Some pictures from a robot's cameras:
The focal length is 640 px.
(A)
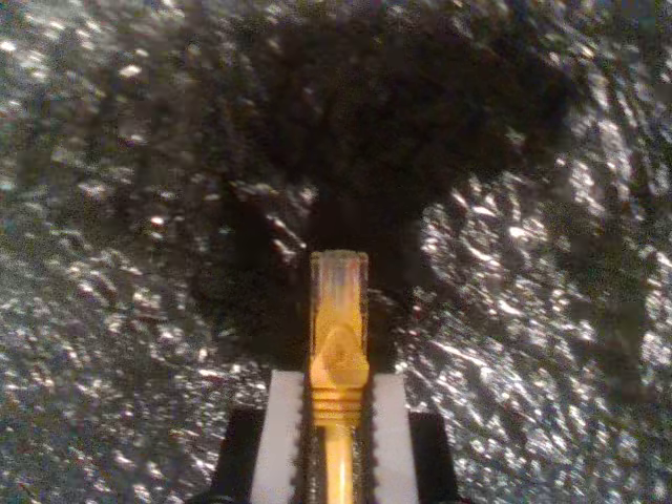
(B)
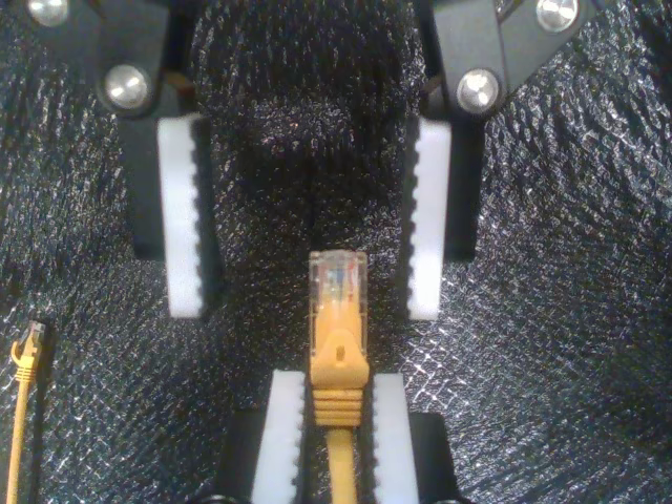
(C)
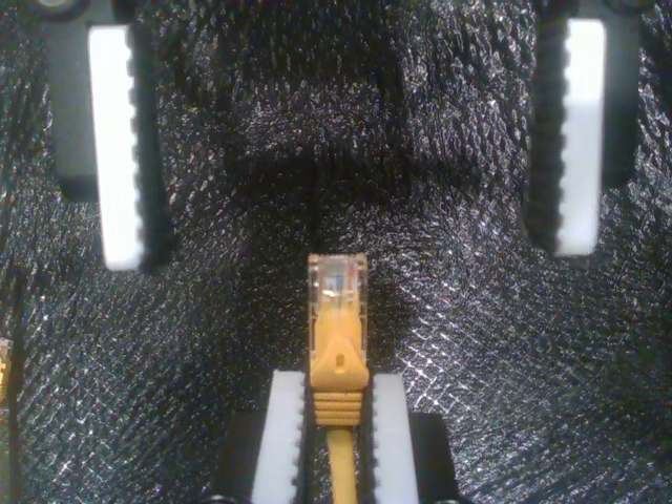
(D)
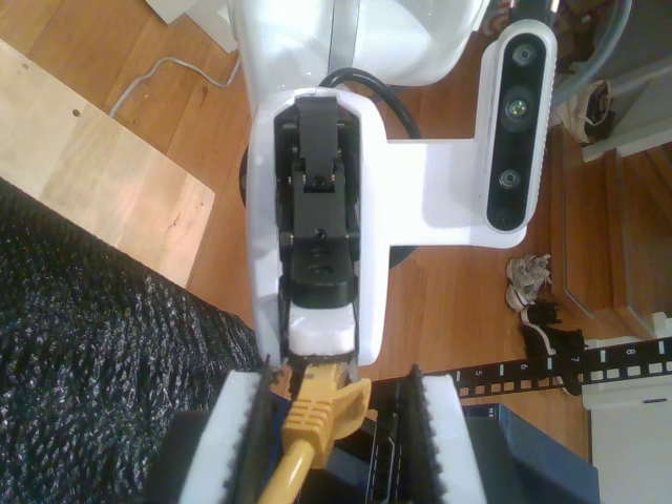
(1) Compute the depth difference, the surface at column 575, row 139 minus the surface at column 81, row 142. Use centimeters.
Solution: About 367.6 cm
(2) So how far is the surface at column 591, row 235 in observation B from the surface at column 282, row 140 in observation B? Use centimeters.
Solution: About 20.3 cm
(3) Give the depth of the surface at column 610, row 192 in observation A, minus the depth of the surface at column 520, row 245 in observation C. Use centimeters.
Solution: -27.4 cm
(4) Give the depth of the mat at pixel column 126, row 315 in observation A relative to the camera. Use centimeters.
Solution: About 13.5 cm
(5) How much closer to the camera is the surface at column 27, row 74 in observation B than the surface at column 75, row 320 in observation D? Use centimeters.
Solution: 9.1 cm
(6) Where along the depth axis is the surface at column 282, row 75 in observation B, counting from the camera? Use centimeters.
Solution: About 41.4 cm
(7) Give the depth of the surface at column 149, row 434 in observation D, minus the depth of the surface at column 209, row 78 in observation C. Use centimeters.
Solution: 12.6 cm
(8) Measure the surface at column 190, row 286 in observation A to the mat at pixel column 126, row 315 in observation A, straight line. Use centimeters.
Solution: About 1.5 cm
